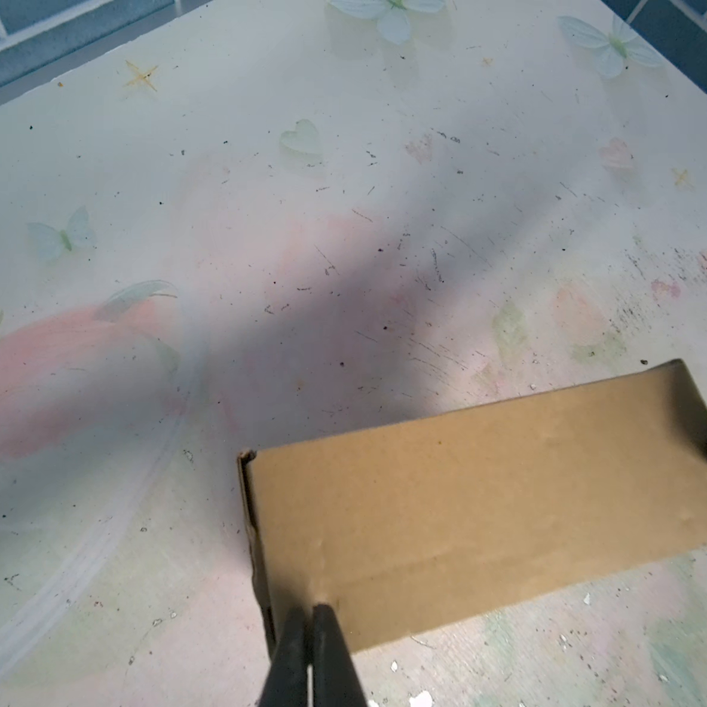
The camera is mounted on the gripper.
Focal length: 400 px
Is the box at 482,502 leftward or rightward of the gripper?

Right.

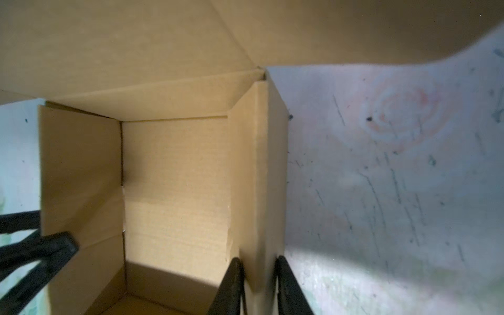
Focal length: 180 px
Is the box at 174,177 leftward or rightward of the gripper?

Left.

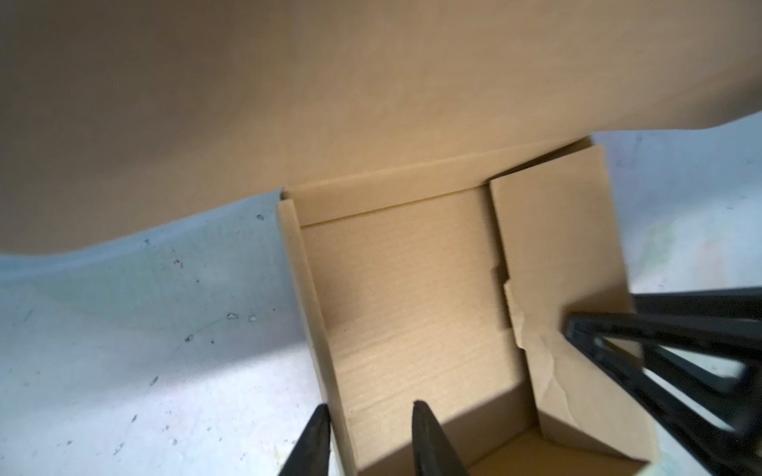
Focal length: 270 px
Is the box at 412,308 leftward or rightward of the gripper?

Right.

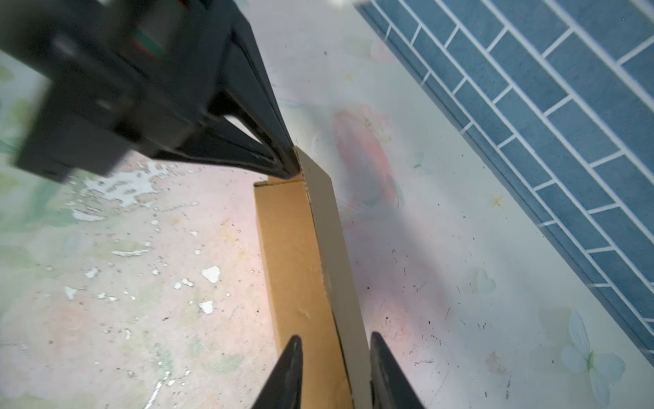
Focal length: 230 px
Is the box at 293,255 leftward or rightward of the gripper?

Left.

